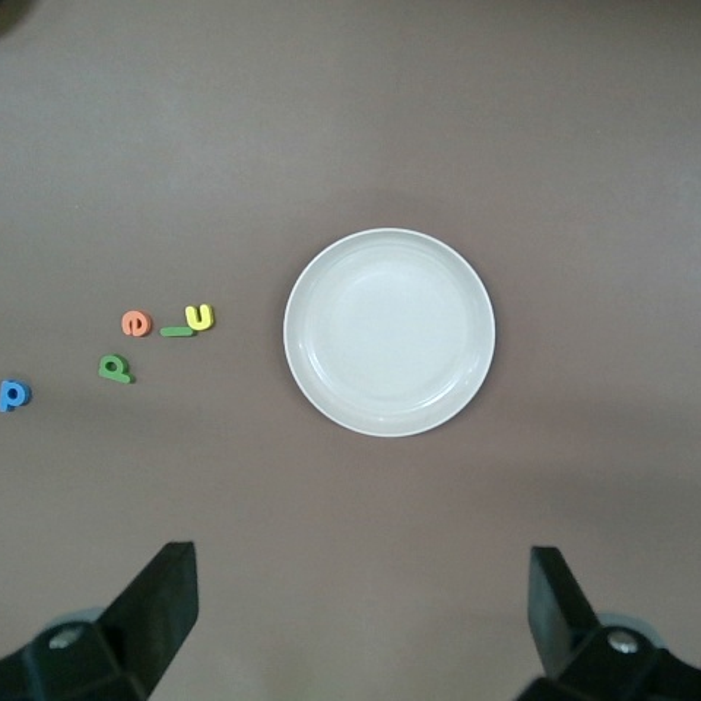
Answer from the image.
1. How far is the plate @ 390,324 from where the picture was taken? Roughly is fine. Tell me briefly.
About 55 cm from the camera.
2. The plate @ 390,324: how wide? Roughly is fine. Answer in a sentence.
It's about 20 cm across.
